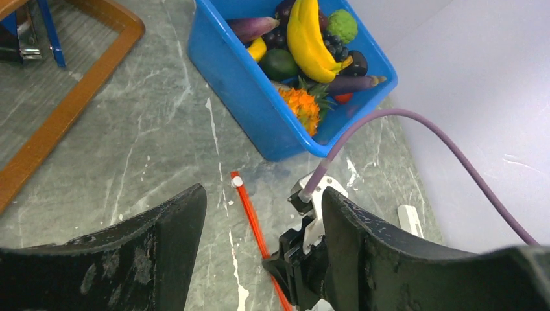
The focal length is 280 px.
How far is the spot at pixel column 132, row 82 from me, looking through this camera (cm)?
It's 39.3 centimetres away.
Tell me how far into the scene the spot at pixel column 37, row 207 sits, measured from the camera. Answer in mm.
Roughly 283 millimetres from the viewpoint.
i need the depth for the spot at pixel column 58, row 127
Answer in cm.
The spot at pixel column 58, row 127 sits about 29.9 centimetres away.
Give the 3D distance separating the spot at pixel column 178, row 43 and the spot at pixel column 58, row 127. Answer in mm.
That's roughly 242 millimetres.
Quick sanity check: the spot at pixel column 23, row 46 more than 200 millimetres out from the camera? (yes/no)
yes
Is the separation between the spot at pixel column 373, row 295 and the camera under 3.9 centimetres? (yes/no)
no
